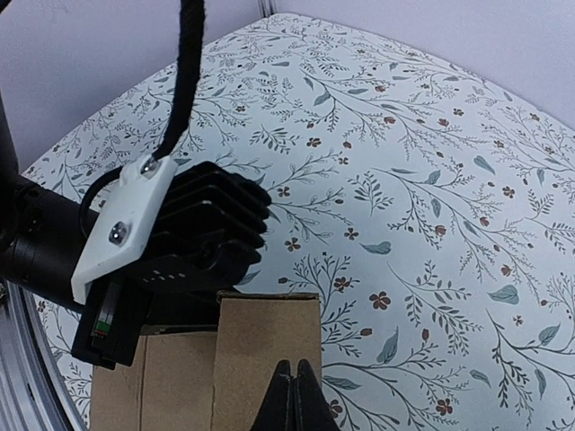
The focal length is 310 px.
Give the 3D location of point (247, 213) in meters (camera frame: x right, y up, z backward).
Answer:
(-0.011, 0.000, -0.085)

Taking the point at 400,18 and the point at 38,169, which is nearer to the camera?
the point at 38,169

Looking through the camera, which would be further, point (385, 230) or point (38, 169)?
point (38, 169)

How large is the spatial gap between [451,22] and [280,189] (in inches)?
16.30

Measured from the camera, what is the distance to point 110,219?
0.314 ft

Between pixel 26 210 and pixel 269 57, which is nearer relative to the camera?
pixel 26 210

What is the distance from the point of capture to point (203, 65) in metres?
0.510

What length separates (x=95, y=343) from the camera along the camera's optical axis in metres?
0.103

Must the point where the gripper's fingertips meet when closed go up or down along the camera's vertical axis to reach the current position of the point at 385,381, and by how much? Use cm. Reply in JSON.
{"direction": "down", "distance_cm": 7.5}

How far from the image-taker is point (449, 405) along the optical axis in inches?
7.13

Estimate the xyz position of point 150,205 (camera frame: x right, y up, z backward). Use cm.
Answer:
(-4.0, 0.2, -8.2)

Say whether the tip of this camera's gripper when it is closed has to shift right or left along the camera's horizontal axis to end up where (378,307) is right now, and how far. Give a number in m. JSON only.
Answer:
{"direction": "right", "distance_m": 0.073}

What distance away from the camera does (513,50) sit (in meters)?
0.343

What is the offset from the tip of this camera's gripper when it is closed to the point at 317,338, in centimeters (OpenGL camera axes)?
(1.2, -0.5, -4.0)

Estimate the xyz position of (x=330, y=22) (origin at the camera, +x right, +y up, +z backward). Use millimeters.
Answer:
(90, 412, -571)

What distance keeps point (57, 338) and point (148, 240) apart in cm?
28.7

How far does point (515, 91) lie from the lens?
38.4cm

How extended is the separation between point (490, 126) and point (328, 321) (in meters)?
0.337

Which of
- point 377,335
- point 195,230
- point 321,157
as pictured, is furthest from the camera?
point 321,157

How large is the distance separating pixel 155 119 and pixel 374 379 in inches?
17.37

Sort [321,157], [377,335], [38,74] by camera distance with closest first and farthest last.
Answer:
1. [377,335]
2. [321,157]
3. [38,74]

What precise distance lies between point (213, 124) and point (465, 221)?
1.089 feet

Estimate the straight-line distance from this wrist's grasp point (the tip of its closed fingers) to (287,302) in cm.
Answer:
5.2

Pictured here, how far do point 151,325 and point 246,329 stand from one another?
0.050m

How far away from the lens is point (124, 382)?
0.686 feet

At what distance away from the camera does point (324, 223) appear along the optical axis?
0.947 feet

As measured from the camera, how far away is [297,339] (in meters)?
0.133
